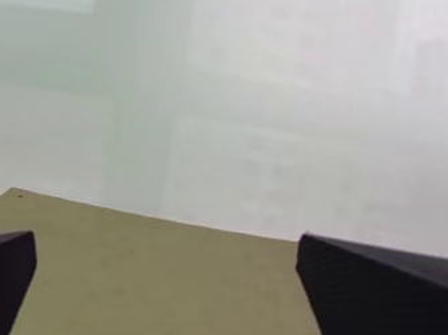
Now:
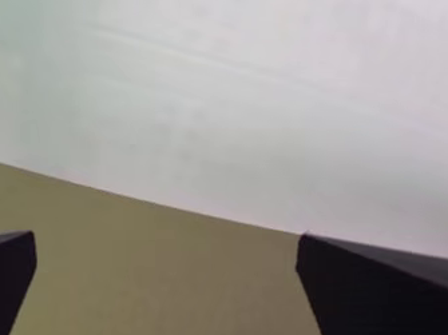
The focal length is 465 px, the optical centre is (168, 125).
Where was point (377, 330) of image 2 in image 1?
on the gripper
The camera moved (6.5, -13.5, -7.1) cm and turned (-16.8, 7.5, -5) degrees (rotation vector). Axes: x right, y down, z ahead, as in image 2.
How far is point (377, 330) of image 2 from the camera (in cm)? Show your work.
In image 1: it moves with the camera, so can't triangulate
Depth ≈ 7.1 cm
